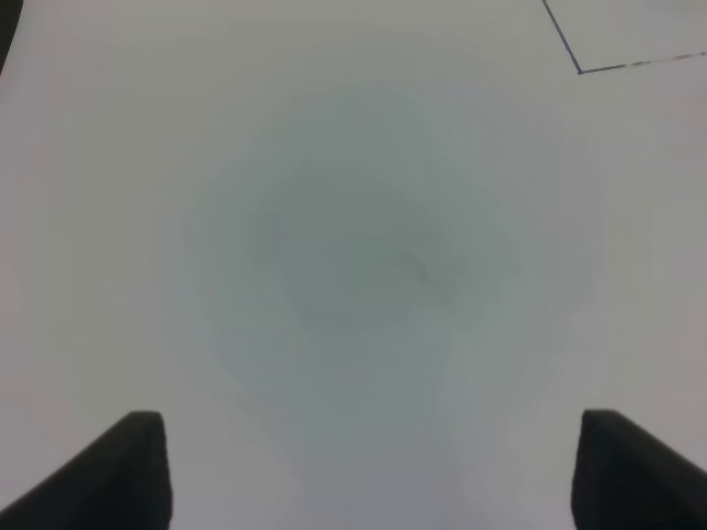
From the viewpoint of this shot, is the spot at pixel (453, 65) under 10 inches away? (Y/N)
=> N.
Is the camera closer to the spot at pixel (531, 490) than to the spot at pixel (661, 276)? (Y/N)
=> Y.
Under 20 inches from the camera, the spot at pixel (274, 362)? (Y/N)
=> Y.
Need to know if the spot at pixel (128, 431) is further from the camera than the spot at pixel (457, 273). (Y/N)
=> N.
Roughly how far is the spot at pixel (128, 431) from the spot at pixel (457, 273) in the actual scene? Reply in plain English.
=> The distance separating the spot at pixel (128, 431) and the spot at pixel (457, 273) is roughly 13.1 inches.
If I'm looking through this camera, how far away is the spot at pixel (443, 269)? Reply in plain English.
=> The spot at pixel (443, 269) has a depth from the camera of 16.8 inches.
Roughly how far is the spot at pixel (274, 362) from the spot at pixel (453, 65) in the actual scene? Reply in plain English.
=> Taking depth into account, the spot at pixel (274, 362) and the spot at pixel (453, 65) are 10.9 inches apart.
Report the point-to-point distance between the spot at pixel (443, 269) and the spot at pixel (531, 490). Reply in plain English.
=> The distance separating the spot at pixel (443, 269) and the spot at pixel (531, 490) is roughly 5.6 inches.
